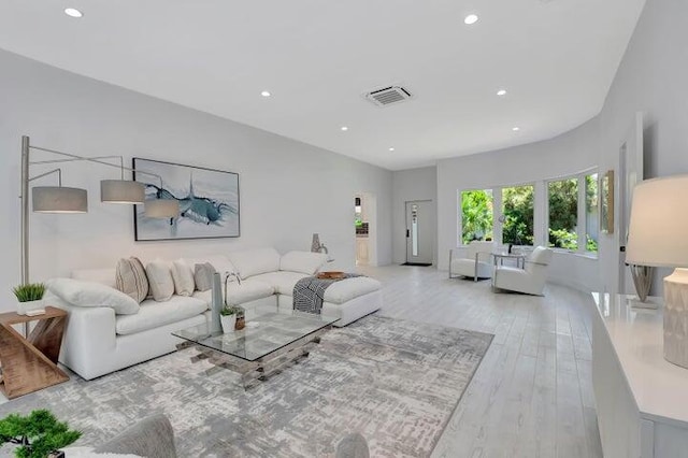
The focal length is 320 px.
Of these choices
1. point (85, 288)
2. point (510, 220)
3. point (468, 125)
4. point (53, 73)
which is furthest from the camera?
point (510, 220)

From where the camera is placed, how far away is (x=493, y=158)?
7270mm

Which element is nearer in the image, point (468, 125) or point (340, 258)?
point (468, 125)

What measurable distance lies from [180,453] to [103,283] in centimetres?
218

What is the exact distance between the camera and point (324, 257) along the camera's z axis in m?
5.18

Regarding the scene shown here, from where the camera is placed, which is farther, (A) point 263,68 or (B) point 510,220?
(B) point 510,220

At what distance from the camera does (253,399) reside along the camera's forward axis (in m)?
2.30

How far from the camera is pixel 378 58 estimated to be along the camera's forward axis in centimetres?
304

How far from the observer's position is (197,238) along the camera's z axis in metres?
4.37

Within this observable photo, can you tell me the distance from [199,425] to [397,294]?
3.96m

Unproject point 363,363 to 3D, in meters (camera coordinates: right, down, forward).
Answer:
(0.18, 1.21, 2.82)

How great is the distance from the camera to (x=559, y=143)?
19.8 ft

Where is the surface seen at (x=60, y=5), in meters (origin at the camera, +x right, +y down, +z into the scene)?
(-2.05, -1.62, 2.28)

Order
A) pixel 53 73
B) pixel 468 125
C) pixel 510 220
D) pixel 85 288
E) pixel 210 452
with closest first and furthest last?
pixel 210 452, pixel 85 288, pixel 53 73, pixel 468 125, pixel 510 220

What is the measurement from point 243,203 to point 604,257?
5.30 metres

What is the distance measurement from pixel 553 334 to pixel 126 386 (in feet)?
13.5

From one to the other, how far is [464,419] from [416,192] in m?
7.67

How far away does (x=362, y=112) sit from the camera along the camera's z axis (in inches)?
177

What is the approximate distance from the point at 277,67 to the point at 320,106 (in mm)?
1161

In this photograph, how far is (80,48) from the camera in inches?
111

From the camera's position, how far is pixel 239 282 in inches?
156

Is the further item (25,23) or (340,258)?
(340,258)

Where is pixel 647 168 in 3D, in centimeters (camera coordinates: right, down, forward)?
(218, -44, 226)
